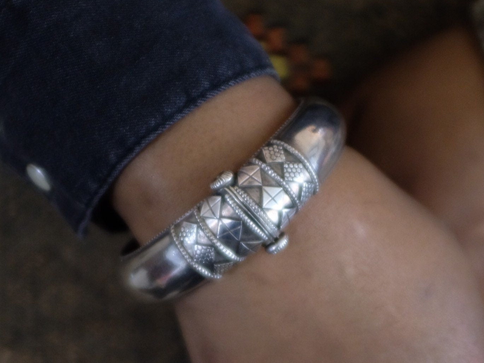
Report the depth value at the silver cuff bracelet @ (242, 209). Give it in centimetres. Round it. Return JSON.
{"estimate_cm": 31}
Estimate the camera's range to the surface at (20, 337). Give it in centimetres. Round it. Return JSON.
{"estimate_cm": 39}
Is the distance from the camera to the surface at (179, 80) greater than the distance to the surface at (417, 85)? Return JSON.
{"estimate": false}
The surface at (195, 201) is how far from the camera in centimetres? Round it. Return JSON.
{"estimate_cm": 32}
